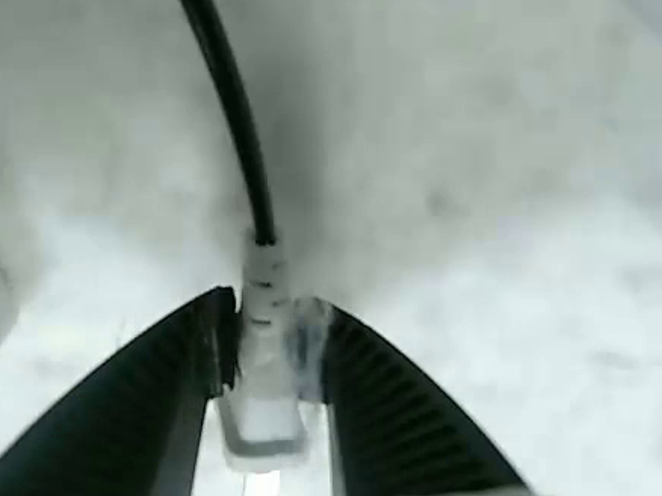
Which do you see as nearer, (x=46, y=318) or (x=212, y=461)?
(x=46, y=318)

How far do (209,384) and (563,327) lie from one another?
7.2 cm

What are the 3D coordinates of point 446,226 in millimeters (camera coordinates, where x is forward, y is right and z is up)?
(131, 21, 4)

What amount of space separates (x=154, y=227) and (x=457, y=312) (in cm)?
6.2

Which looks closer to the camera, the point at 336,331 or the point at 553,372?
the point at 336,331

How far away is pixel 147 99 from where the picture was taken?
0.378ft

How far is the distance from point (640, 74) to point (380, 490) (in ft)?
0.261

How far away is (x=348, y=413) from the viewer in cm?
10.4

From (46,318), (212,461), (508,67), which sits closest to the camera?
(508,67)

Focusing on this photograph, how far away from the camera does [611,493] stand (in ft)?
0.552

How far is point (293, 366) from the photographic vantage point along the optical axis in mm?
121

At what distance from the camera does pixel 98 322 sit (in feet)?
0.459

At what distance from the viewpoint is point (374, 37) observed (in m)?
0.112

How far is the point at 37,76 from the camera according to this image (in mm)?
112

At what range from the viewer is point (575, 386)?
152mm

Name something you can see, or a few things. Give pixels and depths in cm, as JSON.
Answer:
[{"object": "white two-prong plug", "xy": [262, 383], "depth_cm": 12.2}]

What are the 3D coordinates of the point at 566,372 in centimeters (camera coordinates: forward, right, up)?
(15.0, 4.8, -2.6)

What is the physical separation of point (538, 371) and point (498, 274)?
0.087 feet
